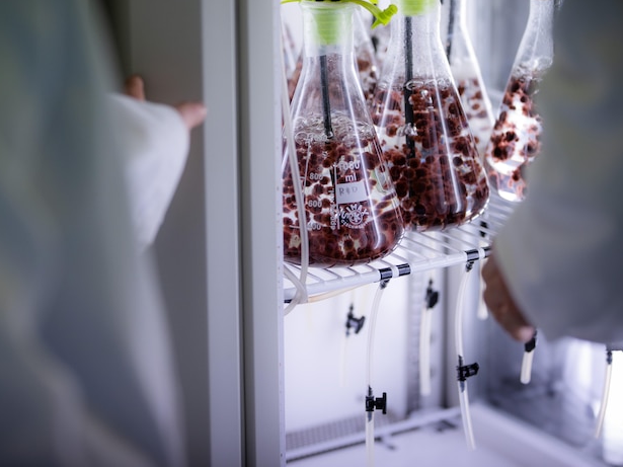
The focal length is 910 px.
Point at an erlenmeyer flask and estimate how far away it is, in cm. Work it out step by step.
Position in the image: (336, 153)
Edges: (322, 3), (346, 264)
Span in pixels = sqrt((346 - 322)**2 + (264 - 3)**2) = 262 px
Physical span ~ 22.5 cm
Depth = focal length * physical span / span in pixels = 910 * 22.5 / 262 = 78.1 cm
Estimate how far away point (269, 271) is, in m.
0.670
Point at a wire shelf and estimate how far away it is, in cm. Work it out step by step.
Position in the image: (409, 255)
Edges: (284, 296), (511, 213)
Span in pixels = sqrt((511 - 284)**2 + (296 - 213)**2) = 242 px
Physical span ~ 22.2 cm
Depth = focal length * physical span / span in pixels = 910 * 22.2 / 242 = 83.5 cm
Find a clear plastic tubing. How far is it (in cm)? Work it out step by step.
Position in the image: (301, 207)
Edges: (283, 61), (301, 302)
Span in pixels = sqrt((301 - 283)**2 + (302 - 61)**2) = 242 px
Physical span ~ 19.1 cm
Depth = focal length * physical span / span in pixels = 910 * 19.1 / 242 = 71.8 cm
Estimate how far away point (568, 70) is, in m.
0.610
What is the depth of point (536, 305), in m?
0.639
